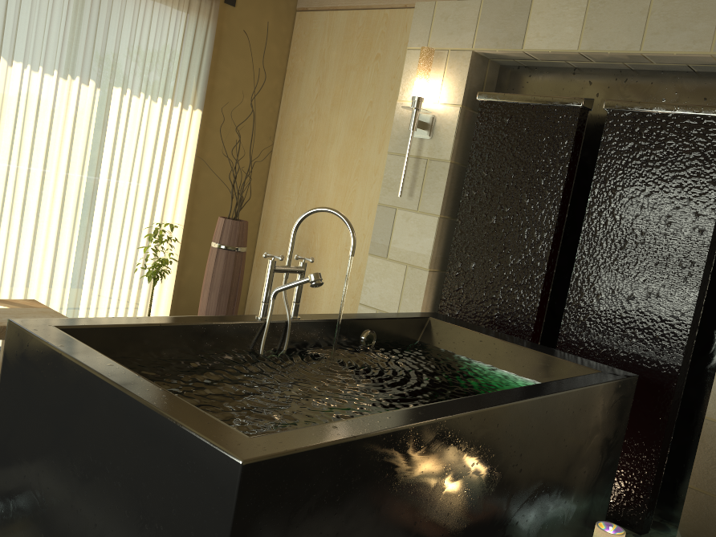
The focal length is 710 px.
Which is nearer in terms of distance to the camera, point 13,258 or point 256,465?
point 256,465

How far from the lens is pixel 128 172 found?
4538 millimetres

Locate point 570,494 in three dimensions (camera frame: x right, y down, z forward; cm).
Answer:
(80, 85, 267)

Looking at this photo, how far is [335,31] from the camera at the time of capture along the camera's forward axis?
5.01 m

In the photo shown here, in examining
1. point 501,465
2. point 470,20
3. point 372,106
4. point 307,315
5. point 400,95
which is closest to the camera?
point 501,465

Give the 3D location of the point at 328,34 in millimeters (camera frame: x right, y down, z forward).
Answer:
(-208, -1662, 5054)

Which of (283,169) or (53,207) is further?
(283,169)

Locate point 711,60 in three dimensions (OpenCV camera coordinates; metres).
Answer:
(1.58, -0.93, 3.15)

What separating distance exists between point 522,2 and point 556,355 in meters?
1.87

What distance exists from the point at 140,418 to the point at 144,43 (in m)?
3.41

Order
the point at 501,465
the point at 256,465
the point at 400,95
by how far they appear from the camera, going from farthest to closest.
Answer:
the point at 400,95
the point at 501,465
the point at 256,465

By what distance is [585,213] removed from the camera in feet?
11.3

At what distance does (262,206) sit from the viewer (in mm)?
5447

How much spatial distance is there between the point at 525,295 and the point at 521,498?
1460 mm

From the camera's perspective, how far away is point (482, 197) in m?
3.82

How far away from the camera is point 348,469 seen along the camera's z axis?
1.61 meters

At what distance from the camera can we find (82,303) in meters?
4.49

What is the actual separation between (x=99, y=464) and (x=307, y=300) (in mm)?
3410

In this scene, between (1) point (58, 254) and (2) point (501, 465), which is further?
(1) point (58, 254)

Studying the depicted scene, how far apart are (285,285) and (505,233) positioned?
151 cm

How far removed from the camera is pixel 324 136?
5.04m

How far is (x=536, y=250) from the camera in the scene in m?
3.60

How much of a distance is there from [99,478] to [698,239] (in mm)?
2599
